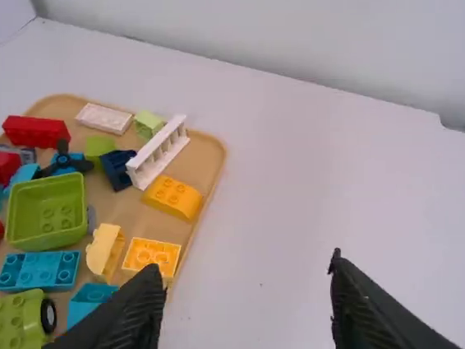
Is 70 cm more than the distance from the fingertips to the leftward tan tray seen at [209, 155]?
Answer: yep
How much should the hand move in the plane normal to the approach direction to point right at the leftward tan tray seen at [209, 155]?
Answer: left: 4.6 cm / down: 10.2 cm
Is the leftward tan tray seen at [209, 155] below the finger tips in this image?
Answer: nope
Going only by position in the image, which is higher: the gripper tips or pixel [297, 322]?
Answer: the gripper tips
